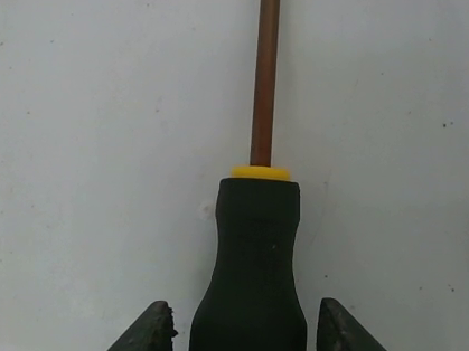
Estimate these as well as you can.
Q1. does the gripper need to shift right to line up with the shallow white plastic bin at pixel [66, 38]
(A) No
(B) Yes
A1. (A)

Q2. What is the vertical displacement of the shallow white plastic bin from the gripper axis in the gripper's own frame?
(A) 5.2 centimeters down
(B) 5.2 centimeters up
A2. (B)

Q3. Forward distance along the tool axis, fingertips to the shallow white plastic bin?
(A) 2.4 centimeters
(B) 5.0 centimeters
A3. (B)

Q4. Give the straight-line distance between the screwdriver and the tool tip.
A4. 1.0 centimeters

